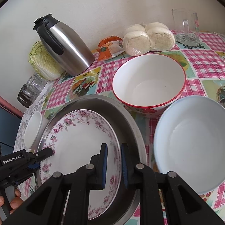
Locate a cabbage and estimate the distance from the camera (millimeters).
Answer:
(43, 62), 339 millimeters

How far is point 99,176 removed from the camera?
0.226ft

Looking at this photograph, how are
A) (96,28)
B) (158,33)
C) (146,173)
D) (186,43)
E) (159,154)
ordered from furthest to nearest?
(96,28)
(186,43)
(158,33)
(159,154)
(146,173)

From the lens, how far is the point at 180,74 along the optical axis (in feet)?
0.412

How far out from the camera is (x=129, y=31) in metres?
0.235

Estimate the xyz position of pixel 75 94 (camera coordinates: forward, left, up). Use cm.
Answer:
(30.5, 11.2, 5.5)

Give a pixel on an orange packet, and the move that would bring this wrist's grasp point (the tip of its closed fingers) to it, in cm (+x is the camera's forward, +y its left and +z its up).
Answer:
[109,48], offset (16.3, 1.0, 24.4)

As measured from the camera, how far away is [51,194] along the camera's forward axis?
0.043 m

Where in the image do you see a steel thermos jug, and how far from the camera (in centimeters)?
(64, 45), 26.7 centimeters

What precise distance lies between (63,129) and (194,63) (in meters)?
0.329

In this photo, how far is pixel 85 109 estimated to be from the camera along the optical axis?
0.163 metres

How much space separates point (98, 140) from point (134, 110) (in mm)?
68

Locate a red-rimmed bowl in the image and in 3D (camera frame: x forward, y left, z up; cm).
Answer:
(149, 83), at (20.6, -7.6, 6.1)

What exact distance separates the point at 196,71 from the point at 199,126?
14.2 cm

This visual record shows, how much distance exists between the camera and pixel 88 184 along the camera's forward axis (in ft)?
0.198

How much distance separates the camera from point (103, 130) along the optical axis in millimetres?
149

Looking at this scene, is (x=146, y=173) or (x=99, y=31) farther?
(x=99, y=31)

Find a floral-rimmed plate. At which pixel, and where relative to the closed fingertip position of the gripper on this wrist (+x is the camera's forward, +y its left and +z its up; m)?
(81,138), offset (0.048, 0.054, 0.000)

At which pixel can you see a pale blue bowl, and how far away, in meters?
[196, 133], 0.108 meters

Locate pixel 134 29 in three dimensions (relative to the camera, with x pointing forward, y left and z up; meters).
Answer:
(0.228, -0.059, 0.234)

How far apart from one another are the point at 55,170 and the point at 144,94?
230 mm

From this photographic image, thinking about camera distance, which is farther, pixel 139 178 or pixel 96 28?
pixel 96 28

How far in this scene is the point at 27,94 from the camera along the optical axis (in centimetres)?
47.9
